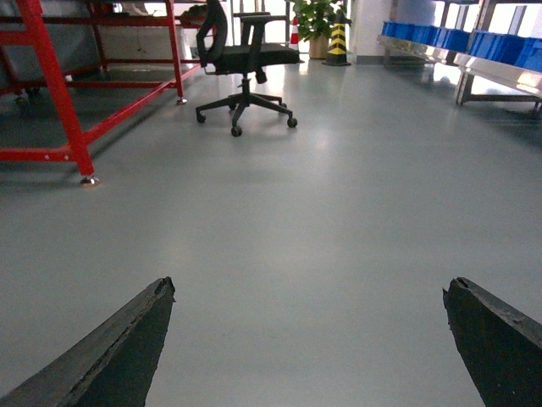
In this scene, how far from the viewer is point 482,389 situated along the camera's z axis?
0.281ft

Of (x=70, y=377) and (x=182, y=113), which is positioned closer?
(x=70, y=377)

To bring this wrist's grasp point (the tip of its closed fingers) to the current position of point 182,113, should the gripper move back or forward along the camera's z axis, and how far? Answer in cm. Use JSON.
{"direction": "forward", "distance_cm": 226.8}

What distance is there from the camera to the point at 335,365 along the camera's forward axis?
2.392 ft

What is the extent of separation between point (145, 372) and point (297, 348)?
0.734 meters

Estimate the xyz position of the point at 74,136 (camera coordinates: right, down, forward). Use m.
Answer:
(-0.794, -0.291, 1.312)

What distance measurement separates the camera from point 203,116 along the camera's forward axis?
2168 mm

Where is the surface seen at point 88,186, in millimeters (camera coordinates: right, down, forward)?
(-796, -100, 1418)

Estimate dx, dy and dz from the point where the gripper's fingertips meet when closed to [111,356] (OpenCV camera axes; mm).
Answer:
(-45, 8, -29)

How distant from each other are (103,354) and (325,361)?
0.742 meters

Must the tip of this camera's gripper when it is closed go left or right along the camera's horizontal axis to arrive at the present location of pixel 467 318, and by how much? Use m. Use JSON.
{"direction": "right", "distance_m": 0.041}

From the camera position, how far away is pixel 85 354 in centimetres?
7.0

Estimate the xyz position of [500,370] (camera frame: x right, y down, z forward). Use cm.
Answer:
(5.2, 3.7, 7.8)

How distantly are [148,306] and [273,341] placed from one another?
2.449 ft

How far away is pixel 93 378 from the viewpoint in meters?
0.067

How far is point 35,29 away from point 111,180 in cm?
59.1

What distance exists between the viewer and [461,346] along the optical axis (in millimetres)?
92

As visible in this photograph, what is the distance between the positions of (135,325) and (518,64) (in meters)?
2.341

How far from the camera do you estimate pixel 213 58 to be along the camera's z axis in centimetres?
182.8

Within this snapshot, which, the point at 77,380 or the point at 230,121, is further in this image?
the point at 230,121

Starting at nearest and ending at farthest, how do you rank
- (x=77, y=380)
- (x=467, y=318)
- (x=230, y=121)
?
1. (x=77, y=380)
2. (x=467, y=318)
3. (x=230, y=121)

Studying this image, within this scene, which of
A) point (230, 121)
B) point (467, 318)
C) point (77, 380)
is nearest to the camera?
point (77, 380)

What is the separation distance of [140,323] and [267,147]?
5.801ft

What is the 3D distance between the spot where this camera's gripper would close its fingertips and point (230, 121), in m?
2.206

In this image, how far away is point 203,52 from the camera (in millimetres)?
1946

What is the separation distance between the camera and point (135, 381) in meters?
0.082

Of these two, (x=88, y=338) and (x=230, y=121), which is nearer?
(x=88, y=338)
